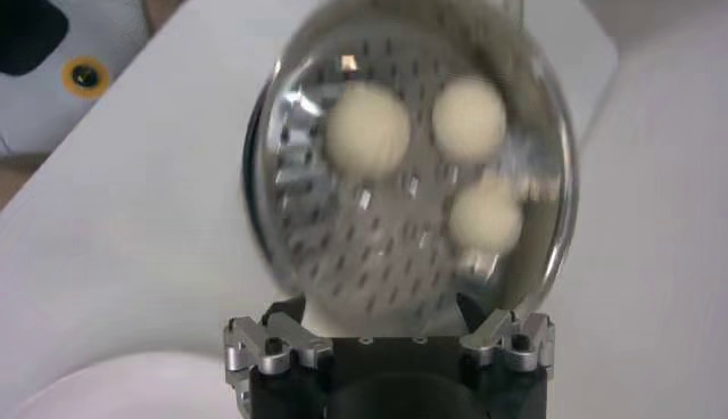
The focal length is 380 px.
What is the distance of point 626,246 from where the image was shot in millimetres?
517

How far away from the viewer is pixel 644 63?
67.8 cm

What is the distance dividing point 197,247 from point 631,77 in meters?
0.781

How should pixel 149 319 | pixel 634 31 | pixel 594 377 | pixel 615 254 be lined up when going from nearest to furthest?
1. pixel 149 319
2. pixel 594 377
3. pixel 615 254
4. pixel 634 31

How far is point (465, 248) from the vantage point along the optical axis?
369 millimetres

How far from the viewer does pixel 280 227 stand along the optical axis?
308mm

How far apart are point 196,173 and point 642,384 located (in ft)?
1.823

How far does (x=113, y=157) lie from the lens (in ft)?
1.275

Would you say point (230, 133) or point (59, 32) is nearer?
point (230, 133)

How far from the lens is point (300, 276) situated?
318 millimetres

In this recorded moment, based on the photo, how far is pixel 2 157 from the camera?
0.793 meters

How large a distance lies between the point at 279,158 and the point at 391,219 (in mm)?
116

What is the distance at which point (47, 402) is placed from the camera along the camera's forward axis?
13.64 inches

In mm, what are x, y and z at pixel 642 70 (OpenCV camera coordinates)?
(499, -265, 672)

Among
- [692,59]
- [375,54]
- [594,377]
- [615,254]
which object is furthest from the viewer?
[692,59]

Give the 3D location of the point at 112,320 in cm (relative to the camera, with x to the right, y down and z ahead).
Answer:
(-26.5, 10.8, 38.5)

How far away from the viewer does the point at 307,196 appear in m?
0.320

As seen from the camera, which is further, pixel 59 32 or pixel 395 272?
pixel 59 32

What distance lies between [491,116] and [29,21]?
0.942m

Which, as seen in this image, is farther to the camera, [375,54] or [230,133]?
[230,133]

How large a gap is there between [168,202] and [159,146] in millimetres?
61

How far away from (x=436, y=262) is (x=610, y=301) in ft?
0.950

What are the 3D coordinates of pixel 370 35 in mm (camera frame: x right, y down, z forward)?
(3, -165, 342)
